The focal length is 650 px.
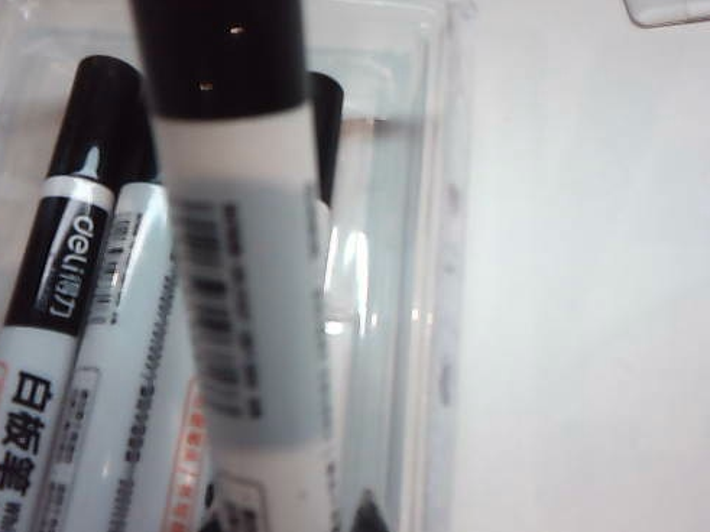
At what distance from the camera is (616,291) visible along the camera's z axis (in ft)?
0.47

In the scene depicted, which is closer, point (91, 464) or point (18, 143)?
point (91, 464)

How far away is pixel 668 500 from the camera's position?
127 millimetres

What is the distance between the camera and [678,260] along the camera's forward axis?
0.14 m

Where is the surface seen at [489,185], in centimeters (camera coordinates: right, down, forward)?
(3.1, -1.9, 15.1)

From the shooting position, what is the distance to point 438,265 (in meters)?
0.14

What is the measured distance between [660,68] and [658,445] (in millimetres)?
91

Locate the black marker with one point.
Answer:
(243, 282)

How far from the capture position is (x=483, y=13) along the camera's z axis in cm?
16.8

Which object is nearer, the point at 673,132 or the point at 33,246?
the point at 33,246

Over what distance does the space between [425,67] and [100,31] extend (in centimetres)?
7.7

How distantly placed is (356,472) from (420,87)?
0.300ft

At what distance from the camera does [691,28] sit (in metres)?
0.17

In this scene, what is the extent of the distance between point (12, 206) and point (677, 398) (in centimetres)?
15.0

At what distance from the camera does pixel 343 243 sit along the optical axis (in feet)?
0.48

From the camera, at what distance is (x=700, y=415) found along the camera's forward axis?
13.3 centimetres

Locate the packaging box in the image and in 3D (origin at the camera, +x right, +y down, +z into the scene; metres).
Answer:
(446, 195), at (0.021, -0.016, 0.151)

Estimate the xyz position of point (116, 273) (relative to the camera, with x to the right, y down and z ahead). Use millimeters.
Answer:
(-46, 1, 127)
